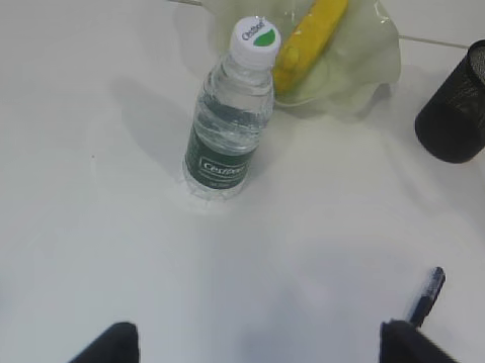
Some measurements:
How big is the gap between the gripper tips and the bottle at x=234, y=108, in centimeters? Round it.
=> 27 cm.
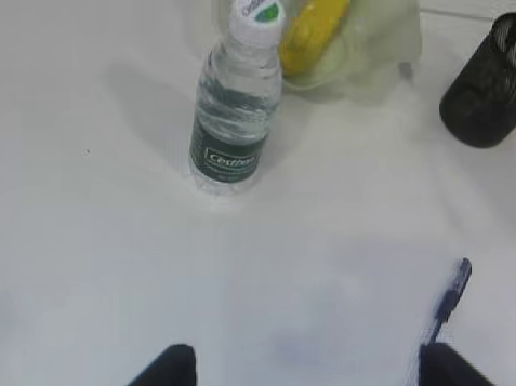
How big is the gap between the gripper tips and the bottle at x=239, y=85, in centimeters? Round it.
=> 27 cm.
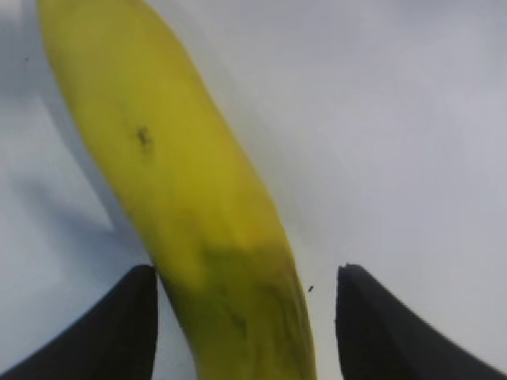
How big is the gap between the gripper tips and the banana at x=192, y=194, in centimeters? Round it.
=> 3 cm.
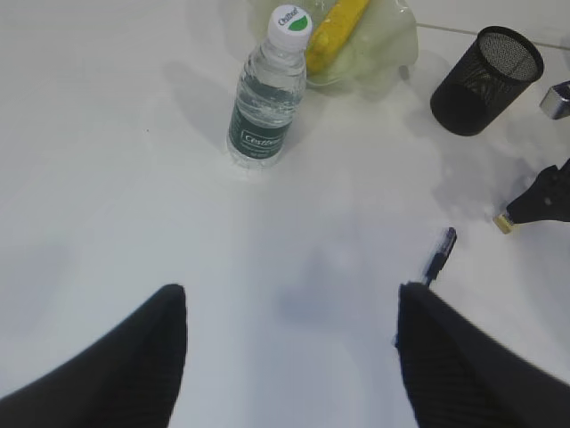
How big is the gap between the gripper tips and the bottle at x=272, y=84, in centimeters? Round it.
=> 27 cm.
